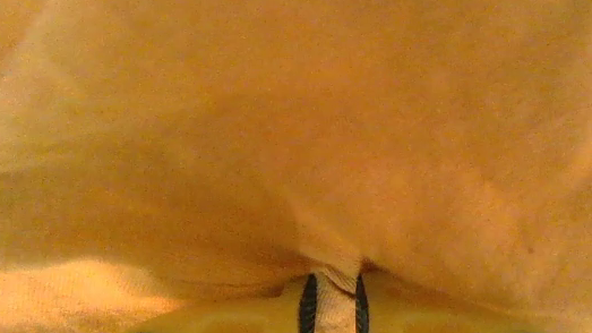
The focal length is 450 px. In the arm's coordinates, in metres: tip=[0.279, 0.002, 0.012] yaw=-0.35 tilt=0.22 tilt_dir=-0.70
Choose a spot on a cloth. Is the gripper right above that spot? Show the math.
Cloth: at (266, 69)
Where the gripper would land: (334, 289)
Error right in the image ≈ -0.010 m
Error up in the image ≈ 0.047 m
Image right, in the arm's axes = (cos(yaw), sin(yaw)) = (cos(-0.35), sin(-0.35)) = (0.939, -0.343)
Image up, in the arm's axes = (-sin(yaw), cos(yaw)) = (0.343, 0.939)
Move = error right × image right + error up × image up = -0.010 × (0.939, -0.343) + 0.047 × (0.343, 0.939) = (0.007, 0.048) m
Target = tip + move = (0.279, 0.002) + (0.007, 0.048) = (0.286, 0.050) m
Length of the move = √(0.007² + 0.048²) = 0.049 m
Lined up (within 0.02 m)? 0.049 ≥ 0.02, so no
